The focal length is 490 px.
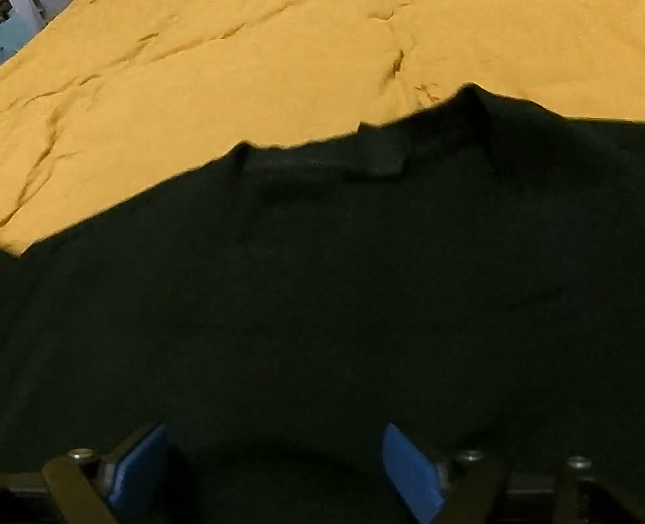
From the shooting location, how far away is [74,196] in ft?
1.168

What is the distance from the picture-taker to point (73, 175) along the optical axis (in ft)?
1.266

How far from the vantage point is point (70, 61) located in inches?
28.48

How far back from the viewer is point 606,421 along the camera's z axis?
0.151 m

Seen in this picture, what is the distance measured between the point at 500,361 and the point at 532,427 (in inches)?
1.20

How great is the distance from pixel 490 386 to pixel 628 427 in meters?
0.056

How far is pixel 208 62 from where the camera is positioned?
0.515m

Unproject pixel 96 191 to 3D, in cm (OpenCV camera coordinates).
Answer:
(-17.1, -5.7, 35.1)

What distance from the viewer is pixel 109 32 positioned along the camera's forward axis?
2.640 ft

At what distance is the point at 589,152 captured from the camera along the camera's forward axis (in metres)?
0.236

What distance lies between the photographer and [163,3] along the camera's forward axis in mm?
880

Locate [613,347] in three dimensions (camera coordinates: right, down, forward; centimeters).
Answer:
(11.5, 3.0, 16.9)

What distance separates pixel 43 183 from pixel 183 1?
2.115 ft

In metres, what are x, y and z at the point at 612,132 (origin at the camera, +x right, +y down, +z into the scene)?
(0.172, -0.080, 0.252)

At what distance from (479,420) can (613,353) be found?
0.200 ft

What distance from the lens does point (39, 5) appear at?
56.46 inches
